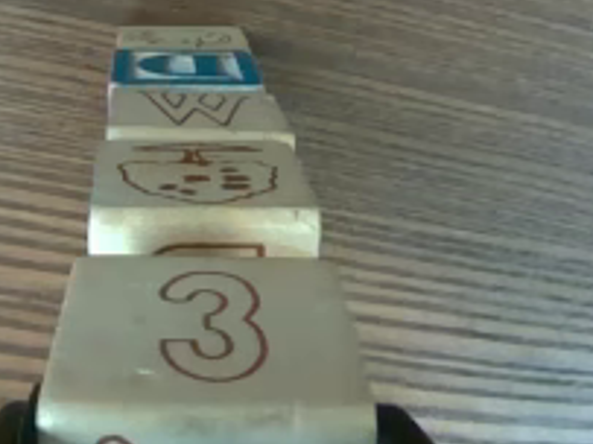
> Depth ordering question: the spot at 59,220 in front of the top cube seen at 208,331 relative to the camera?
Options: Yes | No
No
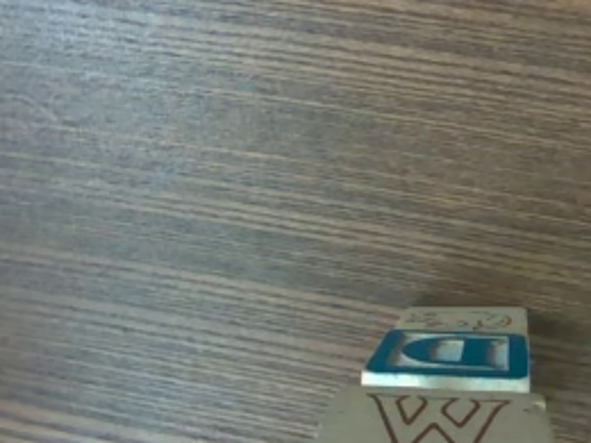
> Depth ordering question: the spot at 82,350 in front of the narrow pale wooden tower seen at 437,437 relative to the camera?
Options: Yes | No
No
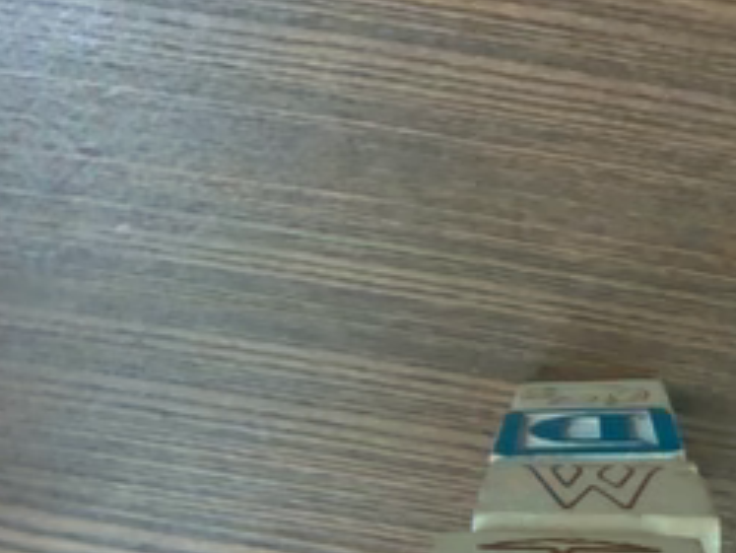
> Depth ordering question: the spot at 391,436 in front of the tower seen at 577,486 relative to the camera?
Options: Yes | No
No
